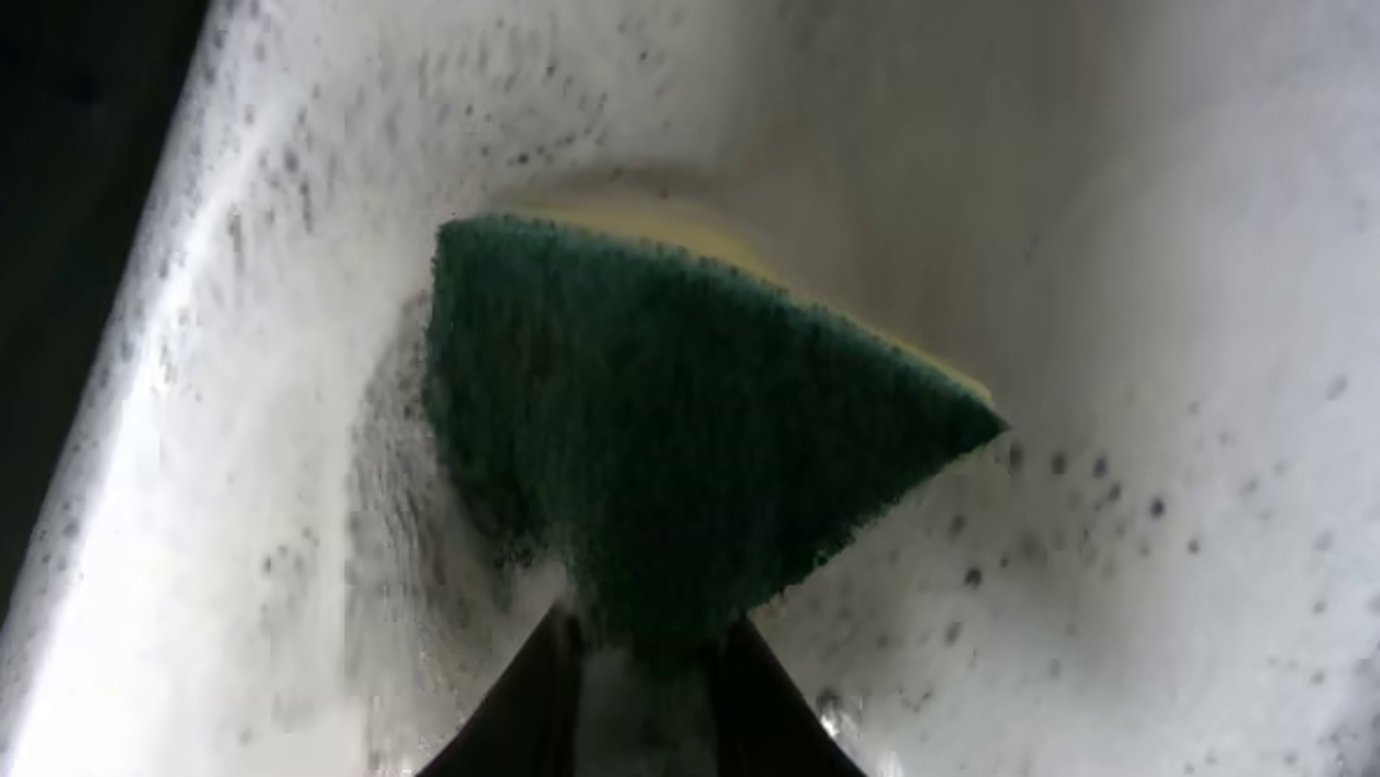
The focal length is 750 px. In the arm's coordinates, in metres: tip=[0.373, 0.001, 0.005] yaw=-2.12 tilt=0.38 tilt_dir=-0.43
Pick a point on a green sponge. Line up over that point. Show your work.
Green sponge: at (683, 426)
Going straight down, the gripper lands at: (639, 640)
Offset right in the image ≈ 0.006 m
Offset up in the image ≈ 0.029 m
Image right, in the arm's axes = (cos(yaw), sin(yaw)) = (cos(-2.12), sin(-2.12)) = (-0.522, -0.853)
Image up, in the arm's axes = (-sin(yaw), cos(yaw)) = (0.853, -0.522)
Move = offset right × image right + offset up × image up = 0.006 × (-0.522, -0.853) + 0.029 × (0.853, -0.522) = (0.022, -0.020) m
Target = tip + move = (0.373, 0.001) + (0.022, -0.020) = (0.395, -0.019) m
Length of the move = √(0.022² + (-0.020)²) = 0.030 m
Already lined up (within 0.02 m)? 0.030 ≥ 0.02, so no
